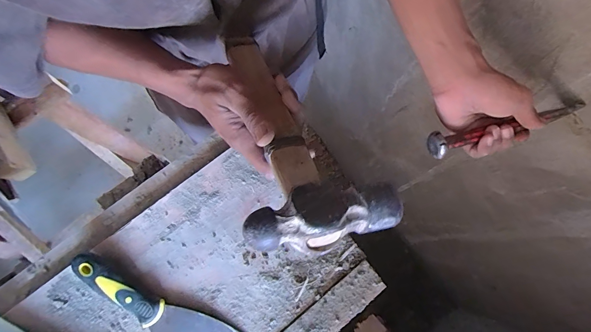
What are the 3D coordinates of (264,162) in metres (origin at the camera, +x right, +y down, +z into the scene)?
(-0.026, -0.003, 0.274)

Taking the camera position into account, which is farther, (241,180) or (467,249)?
(467,249)

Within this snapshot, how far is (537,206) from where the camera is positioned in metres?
0.559

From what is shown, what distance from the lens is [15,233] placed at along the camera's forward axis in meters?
0.904

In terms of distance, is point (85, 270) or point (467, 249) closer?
point (85, 270)

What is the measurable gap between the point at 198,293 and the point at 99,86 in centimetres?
145.6

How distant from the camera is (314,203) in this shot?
208 millimetres

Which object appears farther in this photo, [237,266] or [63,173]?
[63,173]

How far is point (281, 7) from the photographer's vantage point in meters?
0.435

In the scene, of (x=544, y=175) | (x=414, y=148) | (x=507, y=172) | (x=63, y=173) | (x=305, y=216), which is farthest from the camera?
(x=63, y=173)

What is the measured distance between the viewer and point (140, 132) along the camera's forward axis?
1.411 meters

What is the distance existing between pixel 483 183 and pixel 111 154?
984 mm

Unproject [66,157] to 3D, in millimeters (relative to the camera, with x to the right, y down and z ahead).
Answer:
(-897, -35, 1256)

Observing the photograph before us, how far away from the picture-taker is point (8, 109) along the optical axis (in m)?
0.629

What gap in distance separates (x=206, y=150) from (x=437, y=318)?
1154 millimetres

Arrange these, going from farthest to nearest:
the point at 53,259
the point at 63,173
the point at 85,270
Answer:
the point at 63,173, the point at 53,259, the point at 85,270

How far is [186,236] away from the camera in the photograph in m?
0.373

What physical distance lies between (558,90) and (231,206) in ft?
1.411

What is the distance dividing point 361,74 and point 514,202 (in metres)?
0.424

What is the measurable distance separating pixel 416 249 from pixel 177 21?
1.188 metres

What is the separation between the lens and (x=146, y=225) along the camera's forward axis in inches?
14.70

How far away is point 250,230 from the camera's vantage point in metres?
0.199

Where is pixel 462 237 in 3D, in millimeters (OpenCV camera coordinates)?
(442, 189, 849)
